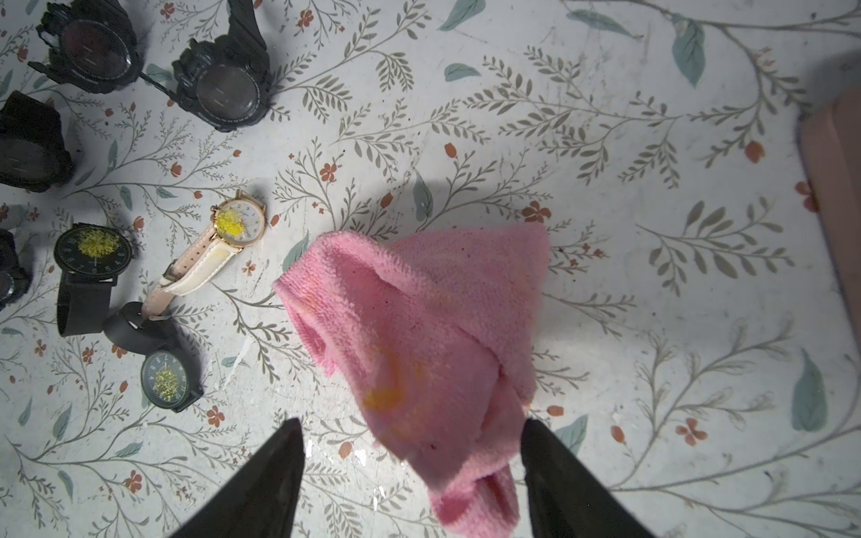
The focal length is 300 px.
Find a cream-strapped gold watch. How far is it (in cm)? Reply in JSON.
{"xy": [237, 227], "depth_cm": 20.5}
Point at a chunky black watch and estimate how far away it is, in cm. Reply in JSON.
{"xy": [88, 32], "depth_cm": 23.1}
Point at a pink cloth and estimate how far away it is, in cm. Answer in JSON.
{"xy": [414, 314], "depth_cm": 13.4}
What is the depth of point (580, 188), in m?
0.17
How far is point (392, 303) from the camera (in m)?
0.14
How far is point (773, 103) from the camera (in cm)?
15.4
